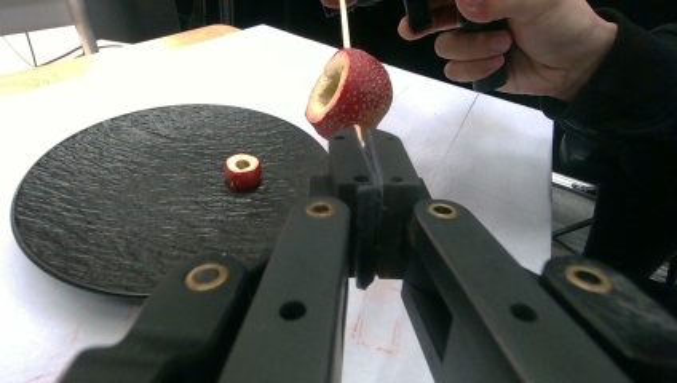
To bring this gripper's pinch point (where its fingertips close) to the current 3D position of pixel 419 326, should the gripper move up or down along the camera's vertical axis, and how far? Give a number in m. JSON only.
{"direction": "down", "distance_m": 0.037}

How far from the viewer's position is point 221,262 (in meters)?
0.065

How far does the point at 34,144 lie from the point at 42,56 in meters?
1.848

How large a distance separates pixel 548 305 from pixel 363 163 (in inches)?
2.29

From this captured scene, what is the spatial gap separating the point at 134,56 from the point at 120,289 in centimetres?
39.4

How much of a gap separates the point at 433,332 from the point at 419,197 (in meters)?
0.033

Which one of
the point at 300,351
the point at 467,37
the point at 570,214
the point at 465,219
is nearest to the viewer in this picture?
the point at 300,351

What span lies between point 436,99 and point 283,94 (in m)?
0.207

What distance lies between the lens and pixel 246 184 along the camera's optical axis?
0.859 ft

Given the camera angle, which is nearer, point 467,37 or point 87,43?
point 467,37

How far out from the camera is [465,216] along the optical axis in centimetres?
7.9

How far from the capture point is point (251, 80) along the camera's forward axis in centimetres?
43.9

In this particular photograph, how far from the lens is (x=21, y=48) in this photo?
154.8 centimetres

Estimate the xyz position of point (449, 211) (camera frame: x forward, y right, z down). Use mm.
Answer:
(83, 26, 5)

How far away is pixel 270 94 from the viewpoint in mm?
414

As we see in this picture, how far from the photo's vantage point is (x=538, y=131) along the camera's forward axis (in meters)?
0.438

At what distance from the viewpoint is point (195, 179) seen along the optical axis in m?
0.266

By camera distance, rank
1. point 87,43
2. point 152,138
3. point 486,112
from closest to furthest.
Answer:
1. point 152,138
2. point 486,112
3. point 87,43

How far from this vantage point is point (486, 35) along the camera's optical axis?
23.1 centimetres

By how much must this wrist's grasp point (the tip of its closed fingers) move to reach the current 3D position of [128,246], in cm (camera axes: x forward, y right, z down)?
(9.7, -12.9, 3.7)

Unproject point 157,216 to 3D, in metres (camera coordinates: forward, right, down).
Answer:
(0.230, -0.121, 0.016)

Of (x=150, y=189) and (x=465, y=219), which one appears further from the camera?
(x=150, y=189)

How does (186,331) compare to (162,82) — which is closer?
(186,331)

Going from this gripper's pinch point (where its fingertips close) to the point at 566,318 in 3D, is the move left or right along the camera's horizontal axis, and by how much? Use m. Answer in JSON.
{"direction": "right", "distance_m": 0.030}

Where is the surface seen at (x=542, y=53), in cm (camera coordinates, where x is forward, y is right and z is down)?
(23.8, 14.1, -9.6)

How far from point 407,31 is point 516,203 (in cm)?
18.4

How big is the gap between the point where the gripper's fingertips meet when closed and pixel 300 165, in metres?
0.183
